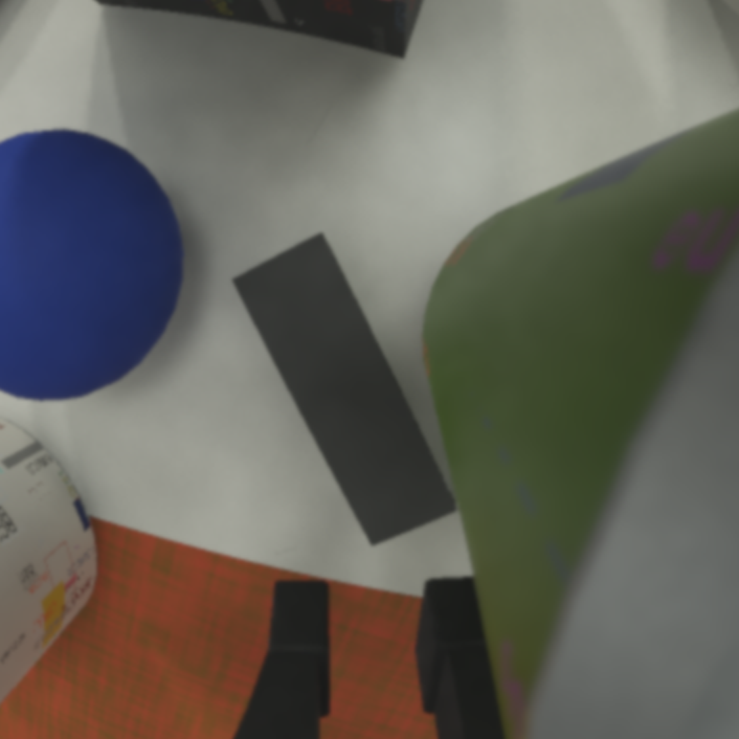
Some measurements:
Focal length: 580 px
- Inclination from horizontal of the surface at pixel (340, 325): 0 deg
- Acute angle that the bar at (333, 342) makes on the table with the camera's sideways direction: 64 deg
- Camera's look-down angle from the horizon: 79 deg
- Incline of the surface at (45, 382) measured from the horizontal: 54 deg
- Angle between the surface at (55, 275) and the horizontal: 36 deg
